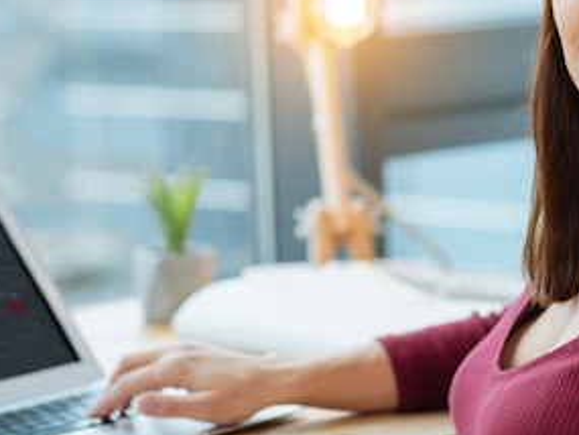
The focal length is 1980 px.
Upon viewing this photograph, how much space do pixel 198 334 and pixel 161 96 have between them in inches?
31.2

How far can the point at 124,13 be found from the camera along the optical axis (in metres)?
2.87

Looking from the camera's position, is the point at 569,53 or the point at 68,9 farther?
the point at 68,9

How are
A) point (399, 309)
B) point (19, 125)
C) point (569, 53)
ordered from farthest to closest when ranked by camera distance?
point (19, 125) > point (399, 309) > point (569, 53)

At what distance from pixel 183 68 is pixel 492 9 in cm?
50

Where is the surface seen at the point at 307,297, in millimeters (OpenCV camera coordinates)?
(21, 91, 2238)

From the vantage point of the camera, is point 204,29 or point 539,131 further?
point 204,29

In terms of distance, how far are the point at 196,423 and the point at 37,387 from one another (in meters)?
0.21

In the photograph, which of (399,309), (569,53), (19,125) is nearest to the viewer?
(569,53)

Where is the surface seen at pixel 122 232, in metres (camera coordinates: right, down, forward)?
(-0.24, 0.02, 2.92)

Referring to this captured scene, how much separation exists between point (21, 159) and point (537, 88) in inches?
49.3

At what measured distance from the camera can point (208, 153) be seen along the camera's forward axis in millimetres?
2960

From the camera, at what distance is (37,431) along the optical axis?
1818mm

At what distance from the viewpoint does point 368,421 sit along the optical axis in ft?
6.08

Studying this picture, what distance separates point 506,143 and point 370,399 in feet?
4.12

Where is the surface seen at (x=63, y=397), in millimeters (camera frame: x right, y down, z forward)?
(-220, 175, 1948)

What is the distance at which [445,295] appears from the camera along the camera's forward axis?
7.51 feet

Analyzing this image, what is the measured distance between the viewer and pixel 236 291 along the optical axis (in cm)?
224

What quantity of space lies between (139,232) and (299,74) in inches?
13.5

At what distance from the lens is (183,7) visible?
2920 mm

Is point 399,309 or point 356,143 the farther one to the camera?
point 356,143

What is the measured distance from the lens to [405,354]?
1881 millimetres

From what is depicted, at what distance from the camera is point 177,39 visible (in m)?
2.92
